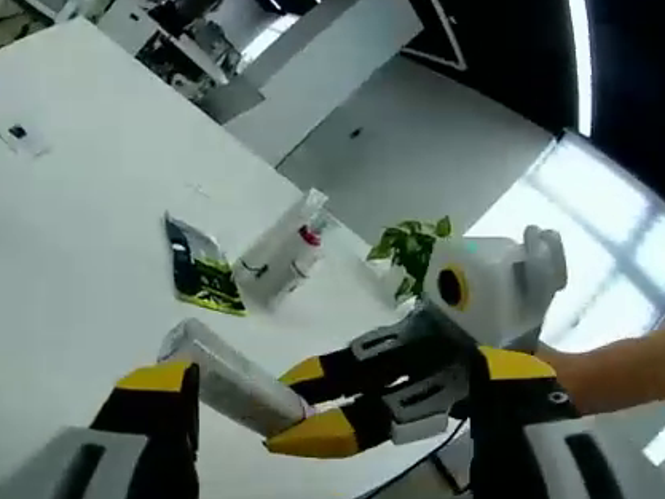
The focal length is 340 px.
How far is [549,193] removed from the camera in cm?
237.6

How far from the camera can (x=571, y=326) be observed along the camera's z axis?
1.98 m

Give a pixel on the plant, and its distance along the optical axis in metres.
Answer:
[410, 247], 1.177 metres

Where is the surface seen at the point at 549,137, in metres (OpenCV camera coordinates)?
(2.005, -0.954, 2.495)

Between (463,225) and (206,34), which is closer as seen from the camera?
(463,225)

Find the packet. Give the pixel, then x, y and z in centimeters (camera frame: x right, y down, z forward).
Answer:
(200, 263), at (-18.3, 2.4, 44.2)

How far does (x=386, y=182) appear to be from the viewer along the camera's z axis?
3224 mm

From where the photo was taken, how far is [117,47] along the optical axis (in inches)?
29.39

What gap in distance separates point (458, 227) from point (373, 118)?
5.517ft

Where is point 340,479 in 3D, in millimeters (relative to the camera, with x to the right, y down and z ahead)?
(9, 277, 334)

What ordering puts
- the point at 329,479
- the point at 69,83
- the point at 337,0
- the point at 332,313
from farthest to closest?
the point at 337,0
the point at 332,313
the point at 69,83
the point at 329,479

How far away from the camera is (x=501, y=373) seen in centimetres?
9.0

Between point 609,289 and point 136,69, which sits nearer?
point 136,69

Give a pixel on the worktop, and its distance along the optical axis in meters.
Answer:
(56, 251), 0.241 meters

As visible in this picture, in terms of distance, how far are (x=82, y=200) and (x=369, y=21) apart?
10.279 ft

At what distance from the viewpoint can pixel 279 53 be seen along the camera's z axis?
2.73 metres

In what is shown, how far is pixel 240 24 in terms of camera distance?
14.535 feet

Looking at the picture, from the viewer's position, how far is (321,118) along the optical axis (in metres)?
3.13

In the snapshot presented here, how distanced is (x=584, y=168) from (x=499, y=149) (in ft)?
2.75

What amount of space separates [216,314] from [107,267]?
0.497 feet
